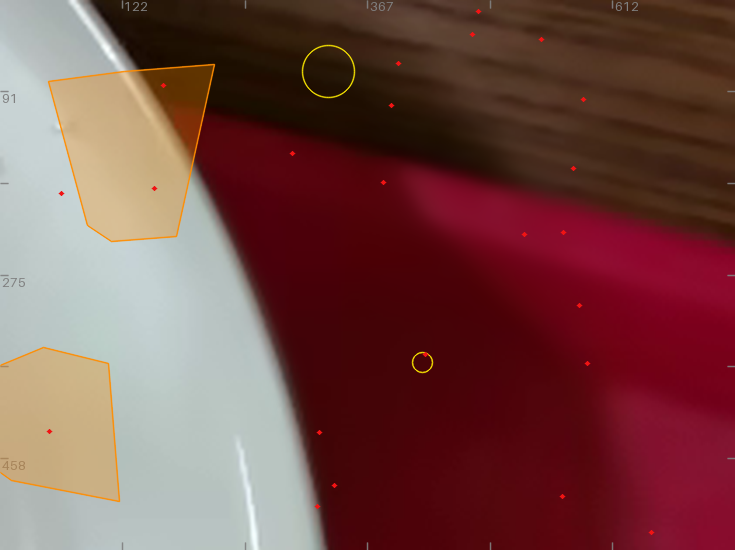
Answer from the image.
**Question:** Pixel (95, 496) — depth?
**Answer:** Maybe 11.7 cm.

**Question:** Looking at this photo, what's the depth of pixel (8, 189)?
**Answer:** 11.6 cm from the camera.

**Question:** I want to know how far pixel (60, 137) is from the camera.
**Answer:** That's 11.4 cm.

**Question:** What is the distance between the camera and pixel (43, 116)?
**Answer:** I'd estimate 11.4 cm.

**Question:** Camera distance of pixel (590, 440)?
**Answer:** Roughly 11.8 cm from the viewpoint.

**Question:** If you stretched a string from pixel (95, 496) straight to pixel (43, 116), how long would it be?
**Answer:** Just about 4.0 cm.

